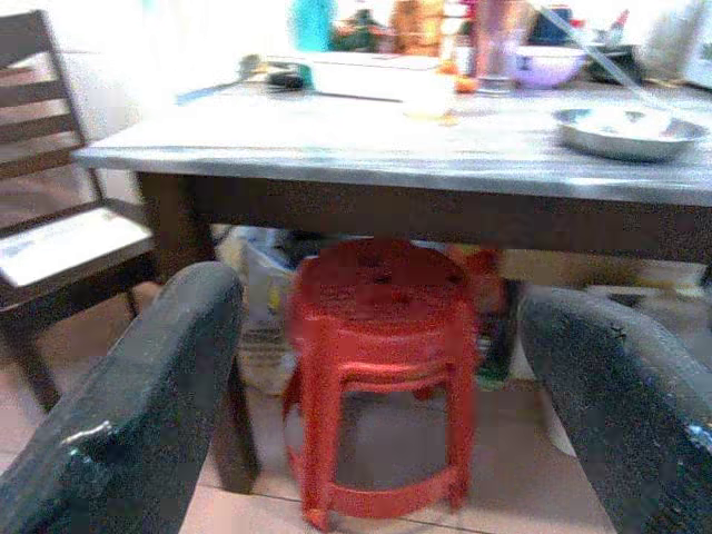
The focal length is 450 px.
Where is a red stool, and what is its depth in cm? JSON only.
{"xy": [381, 335], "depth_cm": 64.6}
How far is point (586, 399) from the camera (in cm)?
8.1
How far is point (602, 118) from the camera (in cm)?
55.9
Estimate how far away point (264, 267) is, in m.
1.050
